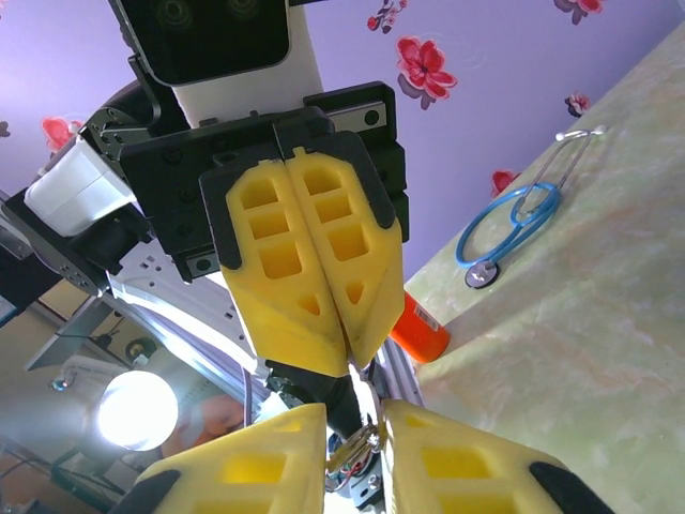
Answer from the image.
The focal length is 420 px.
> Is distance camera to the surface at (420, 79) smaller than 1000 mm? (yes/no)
Yes.
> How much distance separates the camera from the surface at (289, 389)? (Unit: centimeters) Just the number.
41.9
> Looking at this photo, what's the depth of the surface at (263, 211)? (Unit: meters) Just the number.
0.118
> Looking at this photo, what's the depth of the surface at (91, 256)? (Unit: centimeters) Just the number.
42.0
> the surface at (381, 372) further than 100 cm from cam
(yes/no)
No.
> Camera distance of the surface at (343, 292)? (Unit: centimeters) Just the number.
10.5
